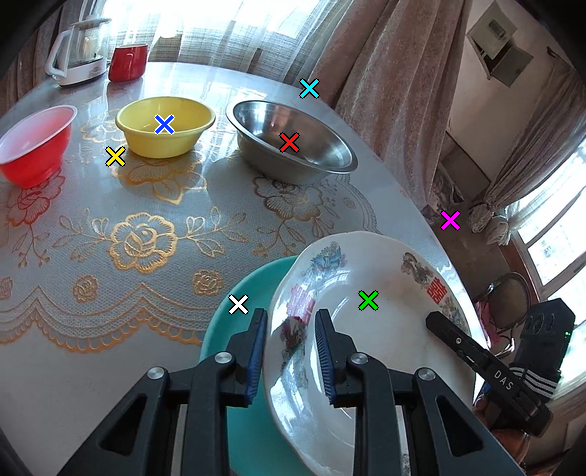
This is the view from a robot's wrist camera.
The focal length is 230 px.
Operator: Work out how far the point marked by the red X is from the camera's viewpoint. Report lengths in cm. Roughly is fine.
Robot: 29 cm.
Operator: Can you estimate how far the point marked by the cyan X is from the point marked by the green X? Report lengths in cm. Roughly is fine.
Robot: 93 cm.
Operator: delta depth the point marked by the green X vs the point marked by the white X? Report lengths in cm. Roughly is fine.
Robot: 3 cm.
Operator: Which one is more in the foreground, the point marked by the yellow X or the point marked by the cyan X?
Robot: The point marked by the yellow X.
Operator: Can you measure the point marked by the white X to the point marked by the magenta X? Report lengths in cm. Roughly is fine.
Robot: 210 cm.
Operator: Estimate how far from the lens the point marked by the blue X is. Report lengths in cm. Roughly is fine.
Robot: 22 cm.
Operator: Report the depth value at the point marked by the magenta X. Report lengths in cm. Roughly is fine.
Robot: 162 cm.
